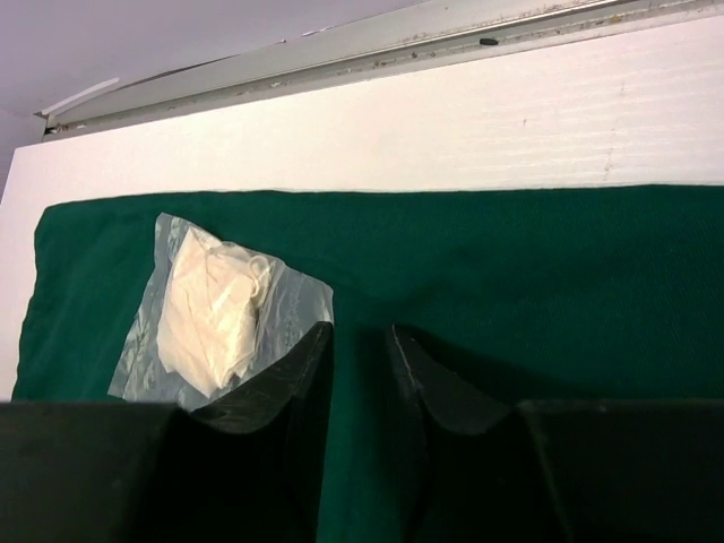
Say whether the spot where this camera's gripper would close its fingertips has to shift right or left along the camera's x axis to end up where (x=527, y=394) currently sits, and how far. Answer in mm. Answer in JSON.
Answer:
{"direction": "right", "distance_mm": 47}

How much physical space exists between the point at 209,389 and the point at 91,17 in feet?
0.76

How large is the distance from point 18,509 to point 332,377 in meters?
0.13

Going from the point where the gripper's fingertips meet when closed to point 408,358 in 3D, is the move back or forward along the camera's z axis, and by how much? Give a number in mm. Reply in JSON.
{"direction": "back", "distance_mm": 42}

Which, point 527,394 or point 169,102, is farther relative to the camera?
point 169,102

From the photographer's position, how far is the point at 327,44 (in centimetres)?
21.0

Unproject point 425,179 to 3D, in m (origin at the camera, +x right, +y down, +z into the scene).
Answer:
(0.023, -0.032, 0.155)

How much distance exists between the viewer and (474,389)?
87 mm

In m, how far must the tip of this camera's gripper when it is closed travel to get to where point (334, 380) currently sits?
0.02

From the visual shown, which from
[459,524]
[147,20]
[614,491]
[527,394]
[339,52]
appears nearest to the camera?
[614,491]

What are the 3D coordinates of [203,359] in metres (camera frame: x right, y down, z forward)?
(-0.070, 0.040, 0.199)

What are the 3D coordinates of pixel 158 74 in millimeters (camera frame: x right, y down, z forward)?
(-143, -140, 315)

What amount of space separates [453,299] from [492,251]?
0.02m

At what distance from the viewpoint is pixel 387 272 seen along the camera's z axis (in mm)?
152

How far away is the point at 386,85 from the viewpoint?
177 millimetres

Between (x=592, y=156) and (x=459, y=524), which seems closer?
(x=459, y=524)

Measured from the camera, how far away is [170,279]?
22.2 centimetres

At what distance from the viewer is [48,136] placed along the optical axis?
47.0 centimetres

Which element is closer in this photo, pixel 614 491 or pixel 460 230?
pixel 614 491

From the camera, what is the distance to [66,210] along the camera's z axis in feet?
1.02

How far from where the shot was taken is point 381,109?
17.6 cm

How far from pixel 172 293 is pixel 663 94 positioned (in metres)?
0.21

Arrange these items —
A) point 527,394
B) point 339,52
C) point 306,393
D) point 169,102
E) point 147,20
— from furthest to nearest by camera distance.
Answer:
point 169,102
point 147,20
point 339,52
point 527,394
point 306,393

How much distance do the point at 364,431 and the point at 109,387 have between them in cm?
17.1

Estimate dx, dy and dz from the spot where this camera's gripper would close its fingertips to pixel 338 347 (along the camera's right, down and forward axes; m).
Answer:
(-0.004, 0.009, 0.009)

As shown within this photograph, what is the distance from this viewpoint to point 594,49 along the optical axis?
0.433 feet

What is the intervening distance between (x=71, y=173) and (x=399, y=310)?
1.099 feet
